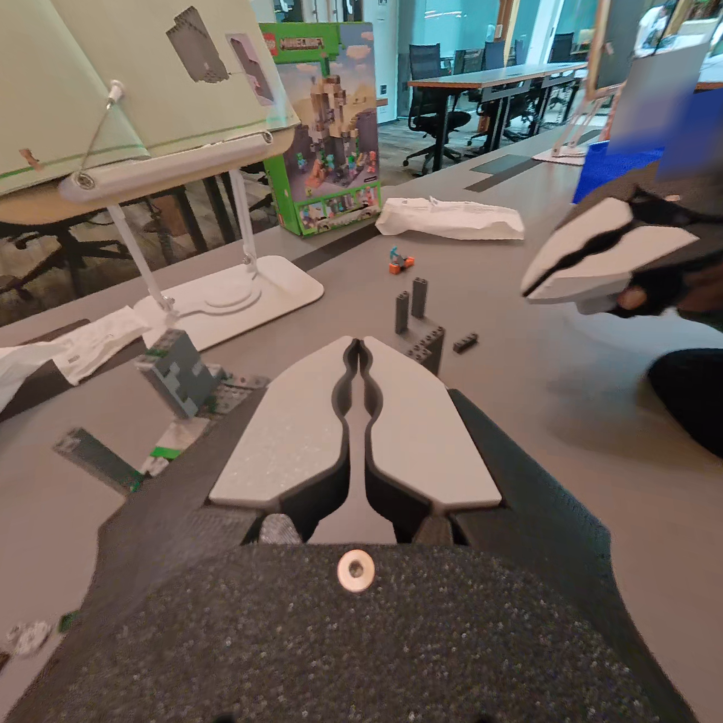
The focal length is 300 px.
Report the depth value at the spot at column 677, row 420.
25.6cm
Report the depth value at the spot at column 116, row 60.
25.2cm
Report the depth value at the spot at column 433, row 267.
46.3cm
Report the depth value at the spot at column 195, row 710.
3.6cm
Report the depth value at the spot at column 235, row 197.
39.3cm
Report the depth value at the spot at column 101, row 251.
186.9cm
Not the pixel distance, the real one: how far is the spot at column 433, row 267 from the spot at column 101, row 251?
227.9cm
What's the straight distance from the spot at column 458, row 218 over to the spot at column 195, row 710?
62.2cm
